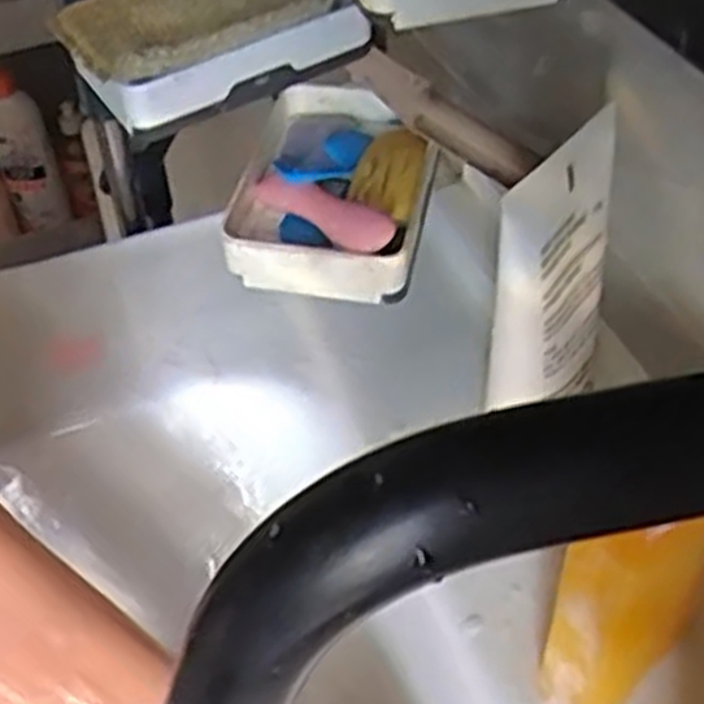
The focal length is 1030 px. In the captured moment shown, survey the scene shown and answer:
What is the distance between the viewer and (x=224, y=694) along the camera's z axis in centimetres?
18.8

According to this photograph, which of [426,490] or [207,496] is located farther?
[207,496]

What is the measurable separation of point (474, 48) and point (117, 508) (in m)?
0.289

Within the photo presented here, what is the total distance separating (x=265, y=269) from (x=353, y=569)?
0.983 feet

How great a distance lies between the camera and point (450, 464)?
16.9 cm

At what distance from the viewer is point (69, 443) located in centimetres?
51.7

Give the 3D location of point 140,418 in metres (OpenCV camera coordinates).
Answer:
(-0.106, 0.033, 0.518)

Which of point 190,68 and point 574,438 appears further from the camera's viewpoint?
point 190,68

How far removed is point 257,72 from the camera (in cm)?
45.0

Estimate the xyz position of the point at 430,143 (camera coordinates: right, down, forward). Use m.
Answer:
(0.038, -0.101, 0.493)

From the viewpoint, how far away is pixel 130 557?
52.3 centimetres

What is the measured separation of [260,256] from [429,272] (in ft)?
0.394

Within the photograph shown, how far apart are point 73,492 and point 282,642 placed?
0.365 meters

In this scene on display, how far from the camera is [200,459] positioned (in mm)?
521

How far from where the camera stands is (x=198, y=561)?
1.716 feet

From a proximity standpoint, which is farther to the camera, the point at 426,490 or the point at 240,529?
the point at 240,529

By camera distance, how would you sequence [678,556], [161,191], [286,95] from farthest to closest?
[161,191]
[286,95]
[678,556]

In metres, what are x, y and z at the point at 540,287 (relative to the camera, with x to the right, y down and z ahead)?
(0.063, -0.022, 0.347)

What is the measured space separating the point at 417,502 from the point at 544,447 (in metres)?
0.024

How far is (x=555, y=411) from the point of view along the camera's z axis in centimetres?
17.6

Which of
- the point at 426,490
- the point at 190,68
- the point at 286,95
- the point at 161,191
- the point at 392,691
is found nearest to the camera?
the point at 426,490

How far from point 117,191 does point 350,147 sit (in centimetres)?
18.1

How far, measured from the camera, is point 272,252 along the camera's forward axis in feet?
1.474
